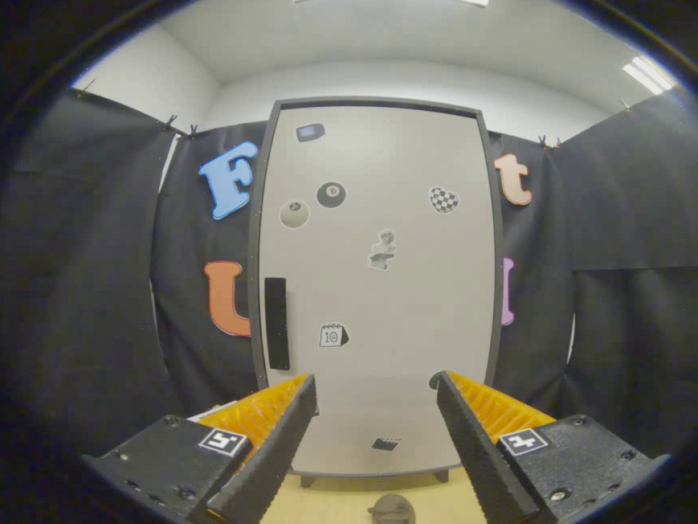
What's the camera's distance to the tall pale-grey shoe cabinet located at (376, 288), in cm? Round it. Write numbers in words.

thirty-five centimetres

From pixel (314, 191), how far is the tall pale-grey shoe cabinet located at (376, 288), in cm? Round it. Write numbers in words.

eighteen centimetres

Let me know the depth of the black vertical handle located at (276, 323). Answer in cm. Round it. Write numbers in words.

thirty-four centimetres

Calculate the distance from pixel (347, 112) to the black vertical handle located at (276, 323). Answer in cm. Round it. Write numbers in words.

forty centimetres

